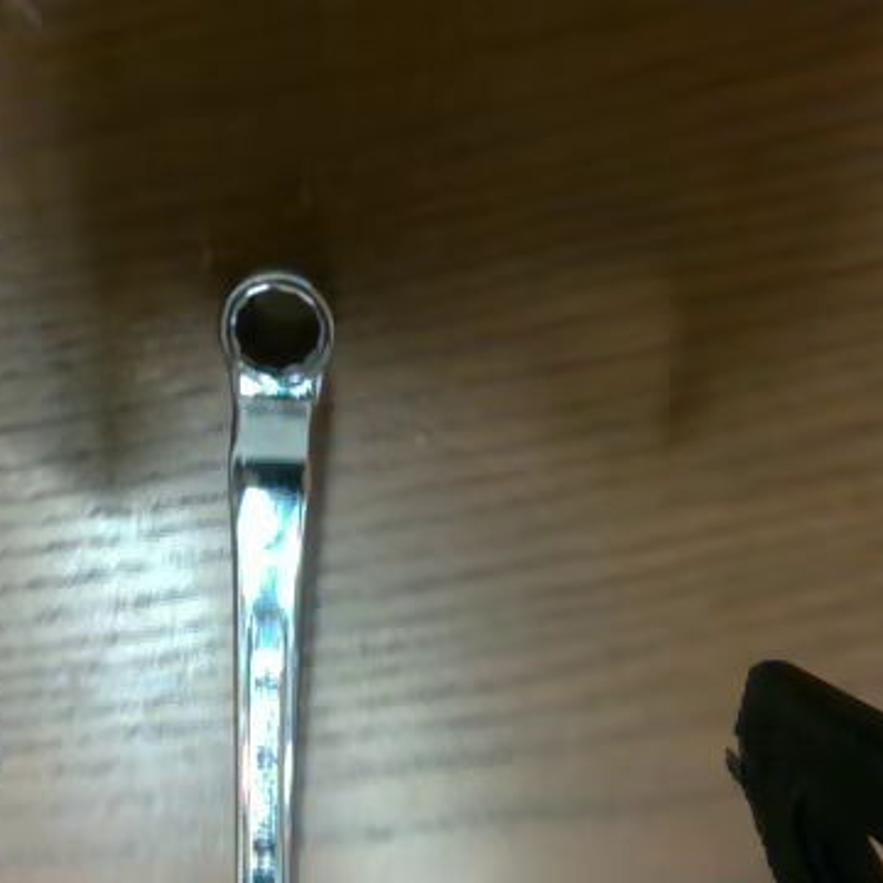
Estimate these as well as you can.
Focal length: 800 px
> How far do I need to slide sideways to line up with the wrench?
Roughly 1 cm left.
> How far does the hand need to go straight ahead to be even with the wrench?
The wrench: 4 cm.
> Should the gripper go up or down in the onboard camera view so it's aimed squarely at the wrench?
Up, toward the wrench.
